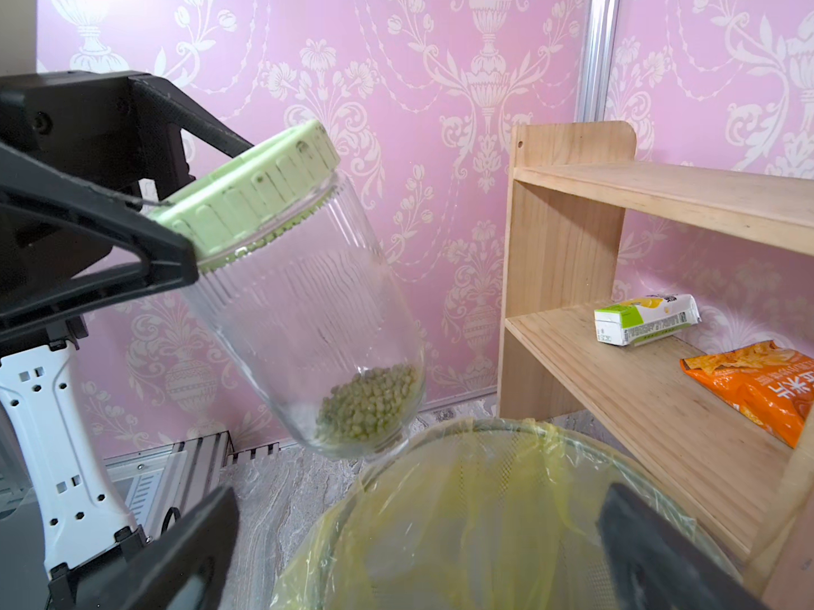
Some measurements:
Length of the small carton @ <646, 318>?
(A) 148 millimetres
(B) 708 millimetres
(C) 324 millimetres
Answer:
A
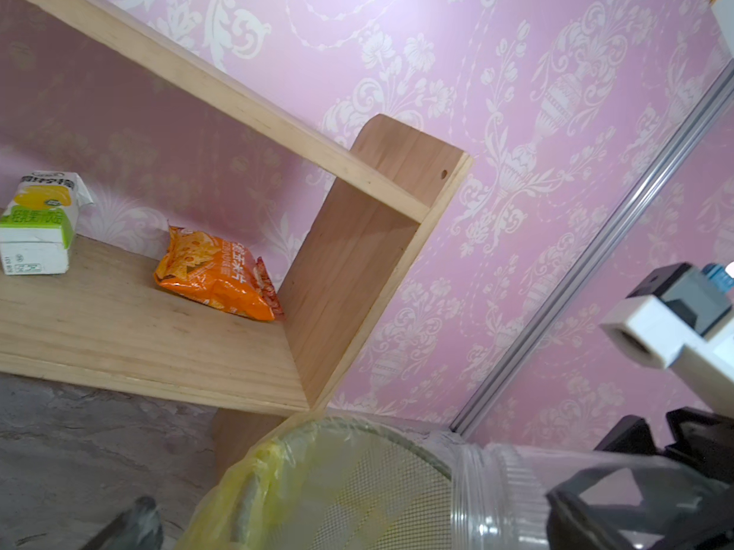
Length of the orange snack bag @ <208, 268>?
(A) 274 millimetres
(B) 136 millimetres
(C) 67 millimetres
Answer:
B
